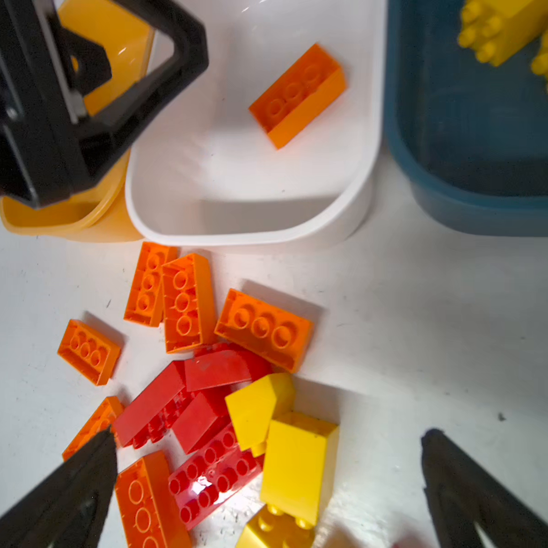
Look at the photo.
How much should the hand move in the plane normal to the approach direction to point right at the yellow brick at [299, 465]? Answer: 17 millimeters right, 67 millimeters down
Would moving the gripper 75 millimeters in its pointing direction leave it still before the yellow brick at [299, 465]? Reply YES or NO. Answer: NO
